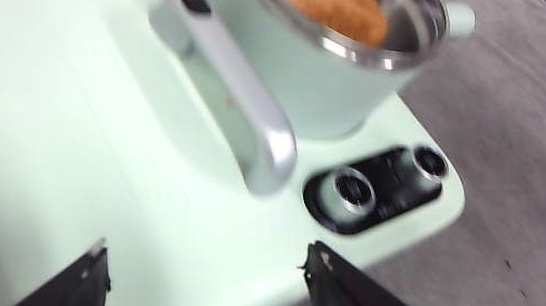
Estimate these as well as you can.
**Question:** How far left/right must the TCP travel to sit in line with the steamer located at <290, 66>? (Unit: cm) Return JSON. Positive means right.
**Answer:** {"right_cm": 5.0}

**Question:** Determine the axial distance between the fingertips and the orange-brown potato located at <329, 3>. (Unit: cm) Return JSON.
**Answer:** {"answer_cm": 24.4}

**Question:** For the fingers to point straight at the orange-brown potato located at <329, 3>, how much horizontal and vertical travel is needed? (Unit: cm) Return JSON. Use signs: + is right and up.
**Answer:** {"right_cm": 7.9, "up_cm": 3.7}

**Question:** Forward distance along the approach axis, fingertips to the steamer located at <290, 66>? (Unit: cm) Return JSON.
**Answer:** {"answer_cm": 20.7}

